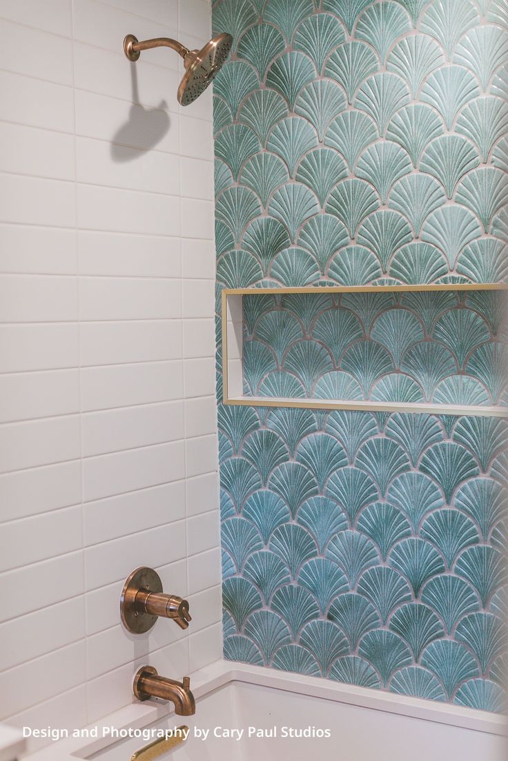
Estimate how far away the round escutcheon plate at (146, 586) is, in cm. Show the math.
Opposite edges: (146, 566), (133, 634)
Real size ≈ 15.1 cm
Apparent size = √((146 − 133)² + (634 − 566)²) = 69 px
Focal length ≈ 730 px
Depth = focal length × real size ÷ apparent size = 730 × 15.1 ÷ 69 = 159.8 cm
